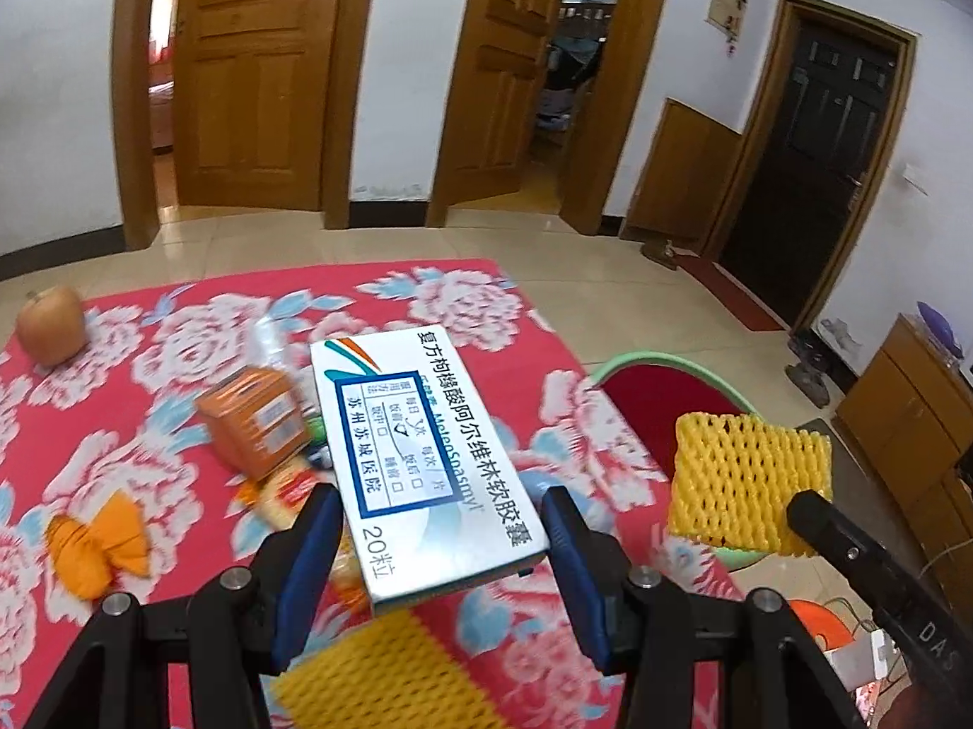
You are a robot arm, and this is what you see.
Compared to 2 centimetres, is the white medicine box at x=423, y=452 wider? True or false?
true

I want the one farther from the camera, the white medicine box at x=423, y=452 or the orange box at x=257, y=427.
the orange box

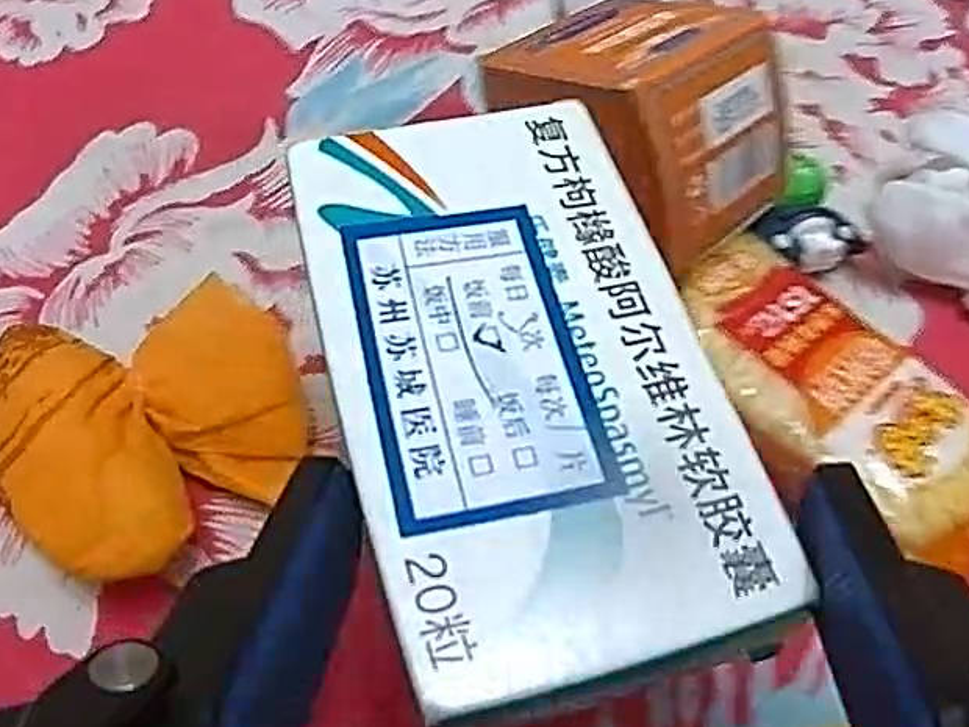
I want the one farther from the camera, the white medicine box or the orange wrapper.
the orange wrapper

